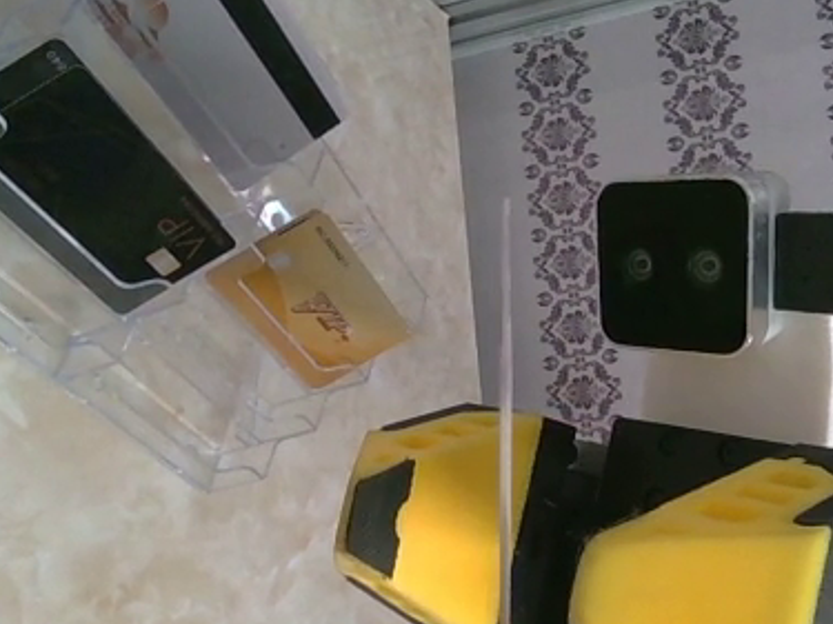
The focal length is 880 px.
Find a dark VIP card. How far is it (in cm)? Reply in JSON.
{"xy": [81, 180], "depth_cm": 29.0}
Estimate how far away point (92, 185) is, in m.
0.293
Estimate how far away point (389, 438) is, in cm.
18.7
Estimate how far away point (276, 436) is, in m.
0.464
